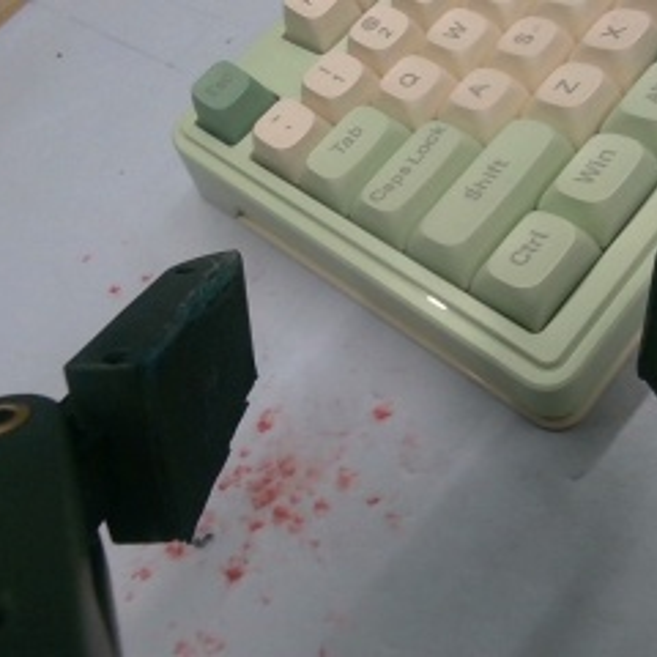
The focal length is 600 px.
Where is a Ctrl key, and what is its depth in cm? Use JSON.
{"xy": [543, 258], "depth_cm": 11.7}
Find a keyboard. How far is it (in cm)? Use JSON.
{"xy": [469, 149], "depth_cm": 13.8}
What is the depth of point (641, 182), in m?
0.123
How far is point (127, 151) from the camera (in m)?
0.231
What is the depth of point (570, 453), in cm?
12.7
